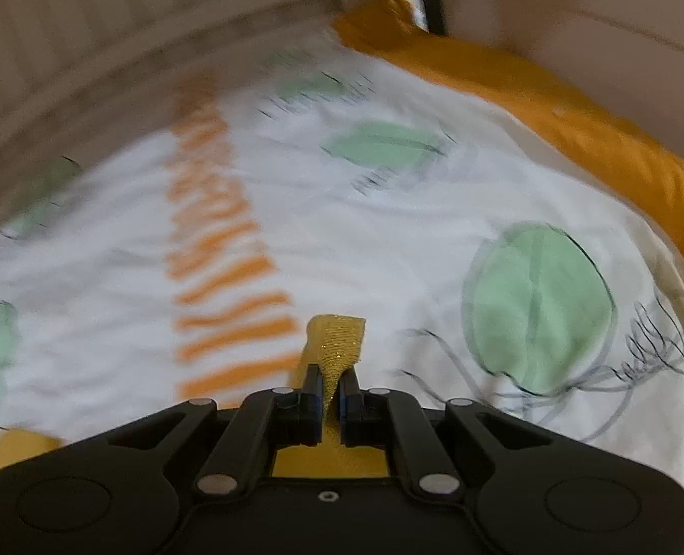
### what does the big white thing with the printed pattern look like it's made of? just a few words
soft woven fabric

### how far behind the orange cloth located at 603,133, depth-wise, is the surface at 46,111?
That's about 44.6 centimeters.

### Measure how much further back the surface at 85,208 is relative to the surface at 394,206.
It's 16.9 centimeters farther away.

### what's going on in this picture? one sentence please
a black two-fingered gripper is pinching a fold of mustard-yellow fabric, with a rumpled white cloth printed with orange stripes, green ovals and dark squiggly lines spread out beyond it.

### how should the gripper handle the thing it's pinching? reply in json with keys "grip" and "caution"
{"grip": "keep the fold pinched firmly between both fingers", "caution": "move slowly so it doesn't slip out or snag"}

